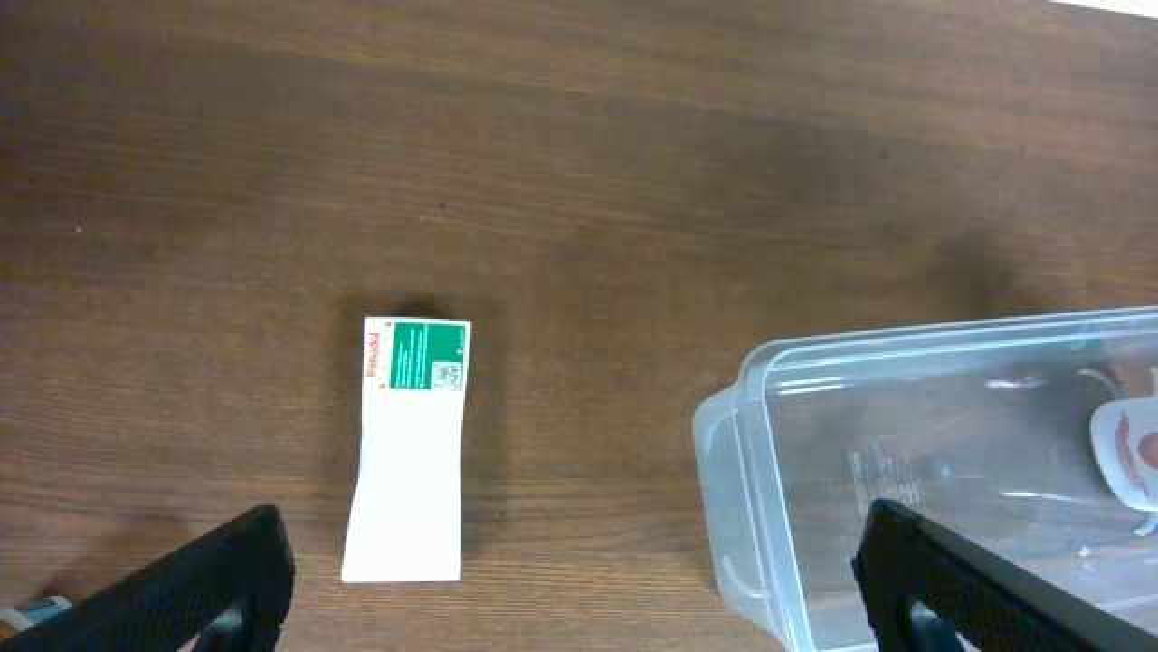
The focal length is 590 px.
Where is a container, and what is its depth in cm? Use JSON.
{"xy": [930, 417], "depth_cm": 34.9}
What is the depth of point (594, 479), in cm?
30.9
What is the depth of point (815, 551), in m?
0.316
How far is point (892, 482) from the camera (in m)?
0.334
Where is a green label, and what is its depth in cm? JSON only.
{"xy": [427, 343], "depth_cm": 28.4}
